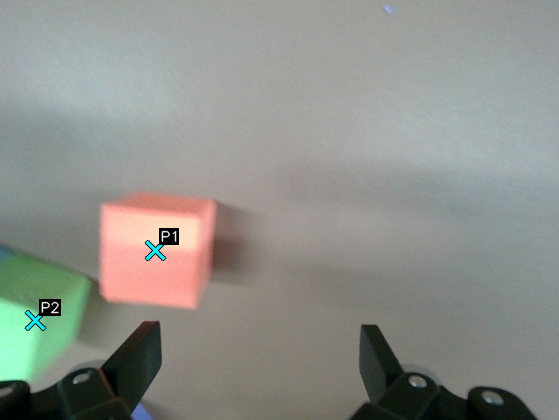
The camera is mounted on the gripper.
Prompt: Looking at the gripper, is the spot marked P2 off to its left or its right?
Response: Left.

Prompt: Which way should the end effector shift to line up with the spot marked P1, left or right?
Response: Left.

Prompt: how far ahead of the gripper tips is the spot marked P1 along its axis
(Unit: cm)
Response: 5.2 cm.

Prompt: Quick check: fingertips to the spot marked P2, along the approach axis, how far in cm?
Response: 5.6 cm.

